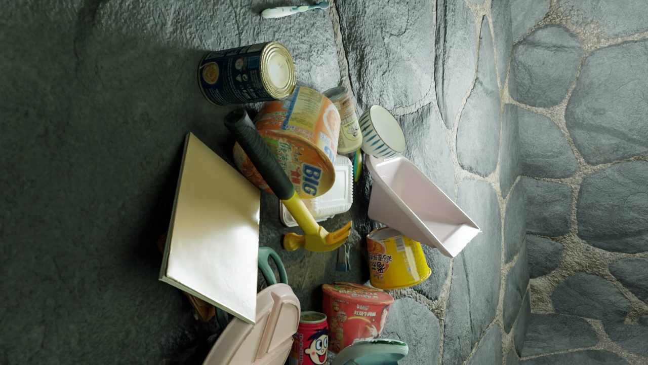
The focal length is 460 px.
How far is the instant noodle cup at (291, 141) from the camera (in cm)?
68.8
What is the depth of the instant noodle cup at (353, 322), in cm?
87.1
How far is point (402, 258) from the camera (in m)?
0.969
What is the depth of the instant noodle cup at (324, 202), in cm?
82.5
